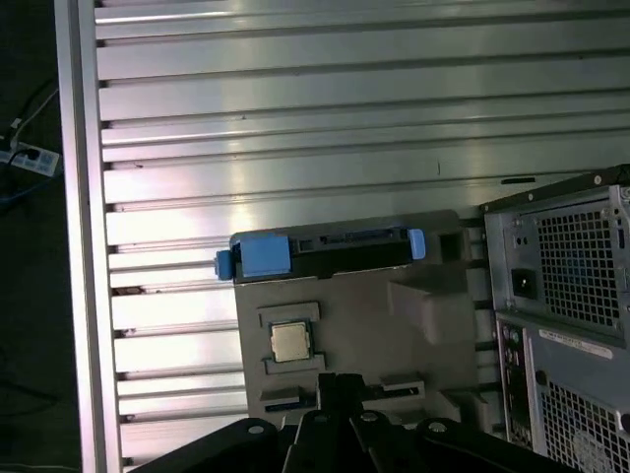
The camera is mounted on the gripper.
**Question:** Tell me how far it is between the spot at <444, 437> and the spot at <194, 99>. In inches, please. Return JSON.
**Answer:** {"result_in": 14.4}

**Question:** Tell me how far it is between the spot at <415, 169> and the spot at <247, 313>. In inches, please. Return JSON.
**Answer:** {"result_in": 8.3}

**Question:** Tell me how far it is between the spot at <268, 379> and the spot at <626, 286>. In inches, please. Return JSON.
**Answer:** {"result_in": 10.9}

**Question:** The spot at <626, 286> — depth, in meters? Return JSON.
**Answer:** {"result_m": 0.211}

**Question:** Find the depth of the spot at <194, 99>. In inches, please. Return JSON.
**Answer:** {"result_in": 14.8}

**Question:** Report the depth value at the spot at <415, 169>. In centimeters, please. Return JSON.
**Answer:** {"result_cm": 37.8}

